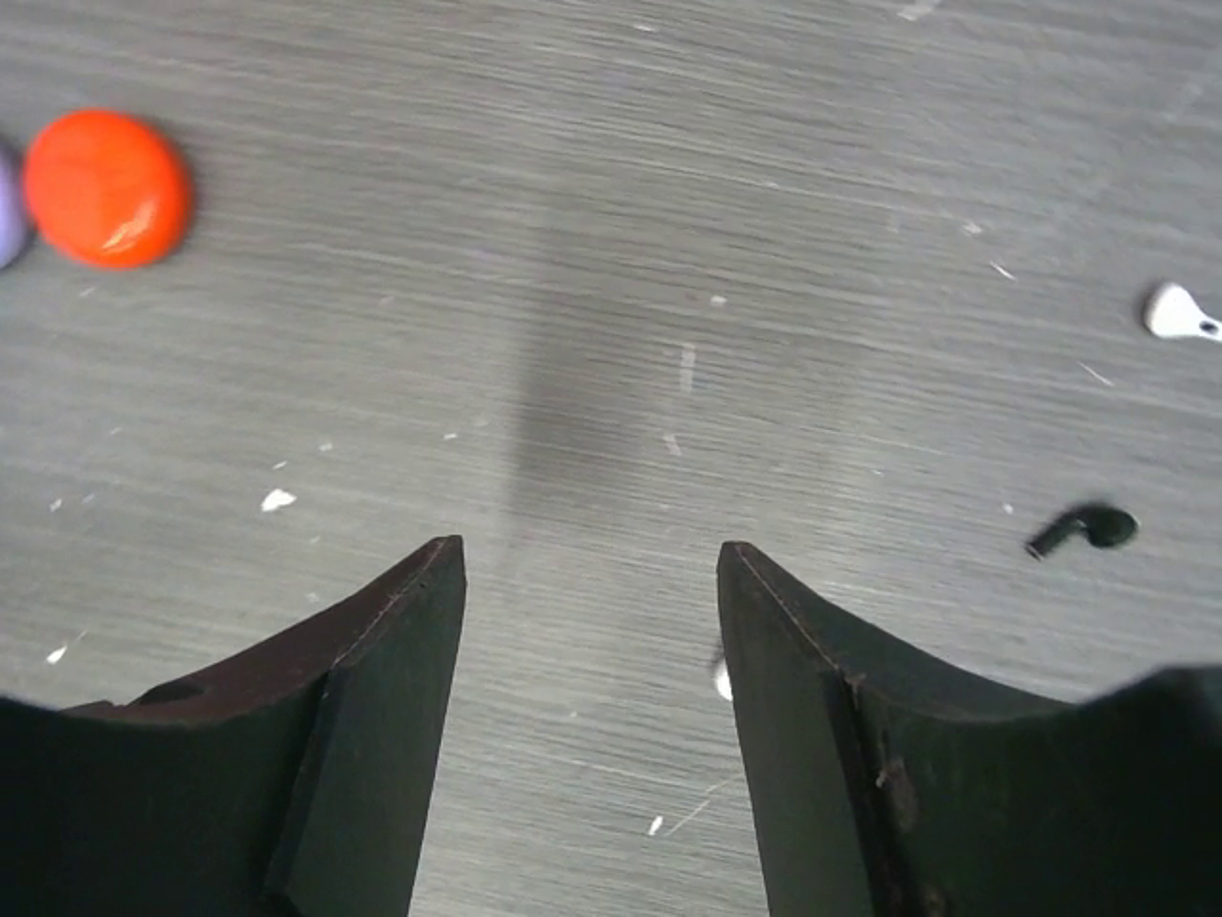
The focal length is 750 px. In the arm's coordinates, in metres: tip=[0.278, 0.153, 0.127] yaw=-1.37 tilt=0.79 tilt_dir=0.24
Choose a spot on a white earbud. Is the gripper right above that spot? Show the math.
White earbud: pixel (1173, 314)
Spot straight below the gripper: (607, 488)
Offset right in the image ~ 0.187 m
Offset up in the image ~ 0.060 m
Image right, in the arm's axes = (cos(yaw), sin(yaw)) = (cos(-1.37), sin(-1.37)) = (0.199, -0.980)
Image up, in the arm's axes = (-sin(yaw), cos(yaw)) = (0.980, 0.199)
Move = offset right * image right + offset up * image up = 0.187 * (0.199, -0.980) + 0.060 * (0.980, 0.199) = (0.096, -0.171) m
New position = tip + move = (0.278, 0.153) + (0.096, -0.171) = (0.374, -0.018) m
Length of the move = sqrt(0.096**2 + (-0.171)**2) = 0.196 m
Lined up (within 0.02 m)? 0.196 >= 0.02, so no
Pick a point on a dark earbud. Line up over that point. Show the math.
Dark earbud: pixel (1110, 526)
Spot straight below the gripper: (607, 488)
Offset right in the image ~ 0.172 m
Offset up in the image ~ -0.012 m
Image right, in the arm's axes = (cos(yaw), sin(yaw)) = (cos(-1.37), sin(-1.37)) = (0.199, -0.980)
Image up, in the arm's axes = (-sin(yaw), cos(yaw)) = (0.980, 0.199)
Move = offset right * image right + offset up * image up = 0.172 * (0.199, -0.980) + (-0.012) * (0.980, 0.199) = (0.022, -0.171) m
New position = tip + move = (0.278, 0.153) + (0.022, -0.171) = (0.300, -0.018) m
Length of the move = sqrt(0.022**2 + (-0.171)**2) = 0.172 m
Lined up before the move (within 0.02 m)? 0.172 >= 0.02, so no
